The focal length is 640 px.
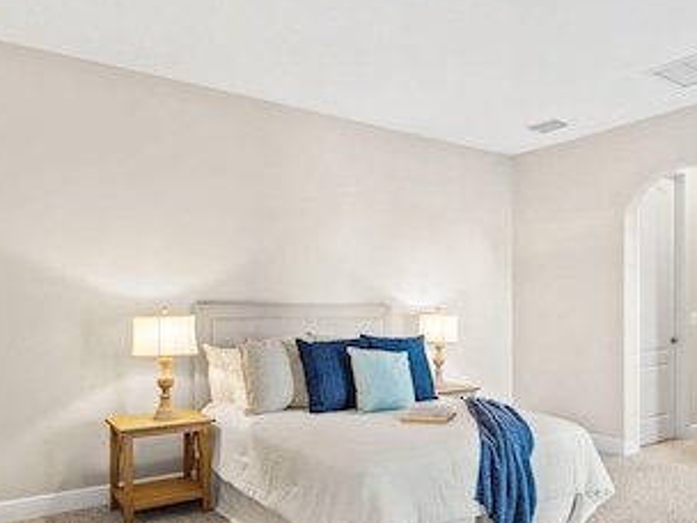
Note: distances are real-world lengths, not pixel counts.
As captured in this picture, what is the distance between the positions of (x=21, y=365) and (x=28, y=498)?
769 millimetres

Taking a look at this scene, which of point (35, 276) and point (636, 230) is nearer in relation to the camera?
point (35, 276)

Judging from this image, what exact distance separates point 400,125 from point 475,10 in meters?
2.09

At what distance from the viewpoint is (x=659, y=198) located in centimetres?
550

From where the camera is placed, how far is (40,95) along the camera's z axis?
4.17 m

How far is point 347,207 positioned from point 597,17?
2.48 m

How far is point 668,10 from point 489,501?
2614mm

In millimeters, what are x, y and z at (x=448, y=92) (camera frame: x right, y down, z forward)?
(734, -1169, 4533)

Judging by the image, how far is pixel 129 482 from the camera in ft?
12.0

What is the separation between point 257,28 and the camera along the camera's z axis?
3.70 metres

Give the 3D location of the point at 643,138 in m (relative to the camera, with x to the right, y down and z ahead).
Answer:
(2.39, -0.99, 4.93)

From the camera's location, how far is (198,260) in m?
4.55

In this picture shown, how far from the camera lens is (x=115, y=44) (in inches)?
160

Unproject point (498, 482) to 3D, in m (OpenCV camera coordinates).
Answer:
(0.73, 1.06, 2.90)

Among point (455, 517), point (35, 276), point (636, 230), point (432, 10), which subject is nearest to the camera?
point (455, 517)

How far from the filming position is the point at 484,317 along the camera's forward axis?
5952 millimetres

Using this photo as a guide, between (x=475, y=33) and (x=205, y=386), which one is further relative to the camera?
(x=205, y=386)

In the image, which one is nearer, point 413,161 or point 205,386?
point 205,386

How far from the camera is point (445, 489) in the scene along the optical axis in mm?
2747

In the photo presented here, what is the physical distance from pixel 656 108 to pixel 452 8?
7.31ft

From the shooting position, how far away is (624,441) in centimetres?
494

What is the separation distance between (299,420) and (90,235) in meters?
1.77

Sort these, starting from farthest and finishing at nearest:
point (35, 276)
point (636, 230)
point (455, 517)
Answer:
point (636, 230), point (35, 276), point (455, 517)
